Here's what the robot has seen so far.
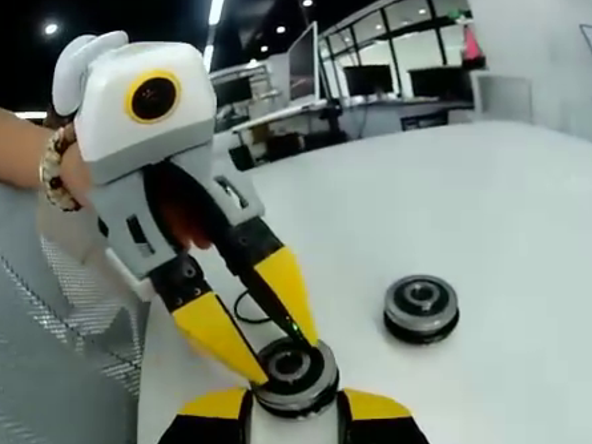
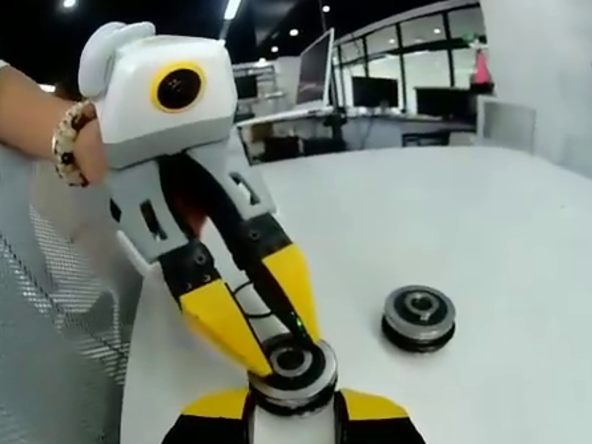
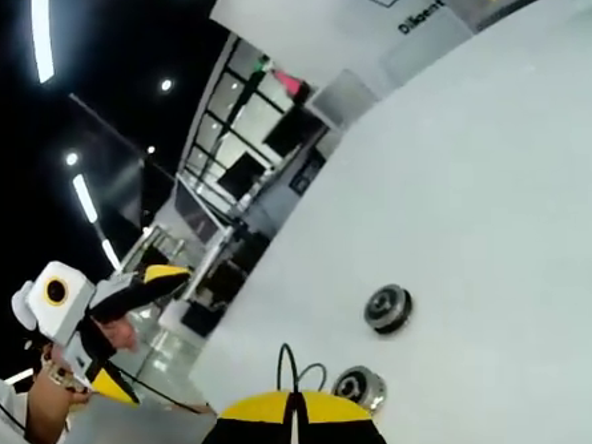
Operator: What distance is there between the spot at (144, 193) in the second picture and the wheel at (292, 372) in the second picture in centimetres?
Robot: I'd say 11 cm.
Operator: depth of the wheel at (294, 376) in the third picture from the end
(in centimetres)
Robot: Looks like 11 cm.
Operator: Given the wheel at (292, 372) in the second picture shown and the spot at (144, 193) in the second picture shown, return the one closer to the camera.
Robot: The wheel at (292, 372) in the second picture shown is nearer the lens.
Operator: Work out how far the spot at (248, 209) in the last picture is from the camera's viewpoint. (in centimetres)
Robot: It's roughly 270 cm from the lens.
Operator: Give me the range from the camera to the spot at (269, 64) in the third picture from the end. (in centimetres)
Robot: The spot at (269, 64) in the third picture from the end sits about 490 cm away.
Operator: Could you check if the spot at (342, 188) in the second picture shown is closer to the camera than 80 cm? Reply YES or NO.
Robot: YES
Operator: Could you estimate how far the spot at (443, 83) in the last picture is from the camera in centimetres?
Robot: It's about 58 cm away.
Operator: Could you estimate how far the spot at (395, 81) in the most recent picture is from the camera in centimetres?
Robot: It's about 113 cm away.
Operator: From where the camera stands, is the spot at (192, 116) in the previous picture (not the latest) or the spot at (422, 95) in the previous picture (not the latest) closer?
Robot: The spot at (192, 116) in the previous picture (not the latest) is nearer.
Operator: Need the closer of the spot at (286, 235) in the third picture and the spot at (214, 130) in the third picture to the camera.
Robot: Closer: the spot at (286, 235) in the third picture
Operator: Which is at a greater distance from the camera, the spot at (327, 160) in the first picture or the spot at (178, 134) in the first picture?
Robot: The spot at (327, 160) in the first picture is further away.
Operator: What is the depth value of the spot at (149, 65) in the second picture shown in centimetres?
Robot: The depth is 10 cm.
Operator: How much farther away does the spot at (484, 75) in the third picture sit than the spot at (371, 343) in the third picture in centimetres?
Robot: 19 cm.
